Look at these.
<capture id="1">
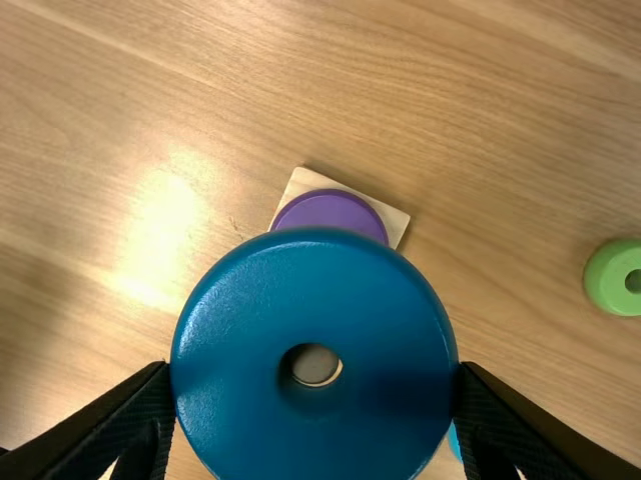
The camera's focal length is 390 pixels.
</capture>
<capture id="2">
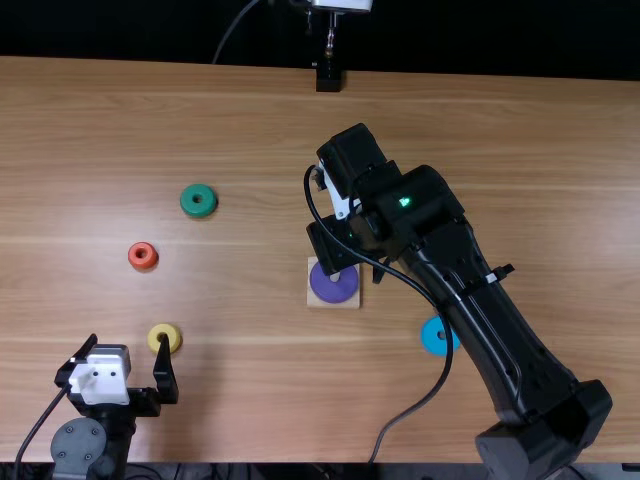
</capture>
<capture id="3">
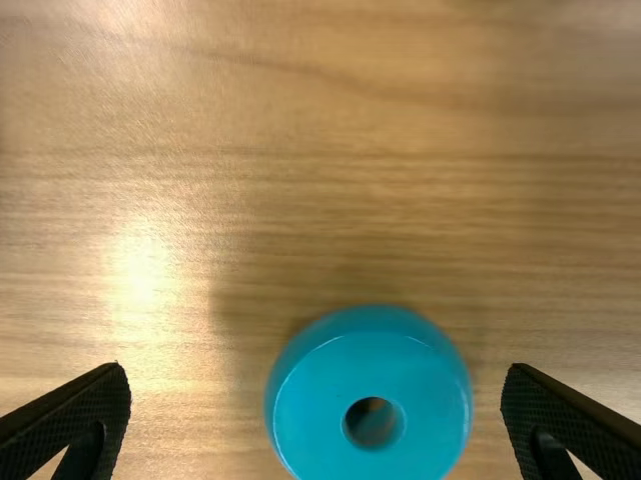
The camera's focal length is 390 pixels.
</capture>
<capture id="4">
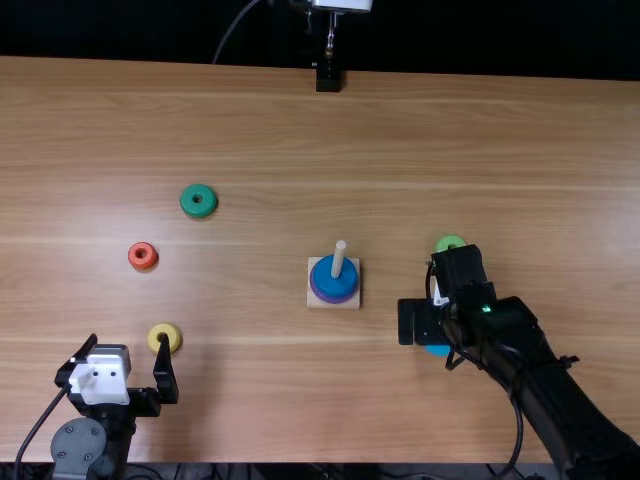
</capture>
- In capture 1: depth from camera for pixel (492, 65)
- Pixel (492, 65) is at a depth of 25.6 centimeters.
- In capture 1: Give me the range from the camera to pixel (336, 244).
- The z-distance from the camera to pixel (336, 244) is 8.2 centimeters.
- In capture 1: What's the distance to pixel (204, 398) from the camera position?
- Pixel (204, 398) is at a depth of 8.5 centimeters.
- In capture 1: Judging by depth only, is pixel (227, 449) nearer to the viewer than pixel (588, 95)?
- Yes.
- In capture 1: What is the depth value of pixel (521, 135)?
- As far as I can tell, pixel (521, 135) is 26.3 centimeters from the camera.
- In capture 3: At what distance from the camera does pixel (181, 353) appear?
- In camera coordinates, pixel (181, 353) has a depth of 13.1 centimeters.
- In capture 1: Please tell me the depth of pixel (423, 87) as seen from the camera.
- Pixel (423, 87) has a depth from the camera of 26.1 centimeters.
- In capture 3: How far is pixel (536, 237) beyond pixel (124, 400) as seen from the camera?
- The additional distance from the camera to pixel (536, 237), beyond pixel (124, 400), is 2.9 centimeters.
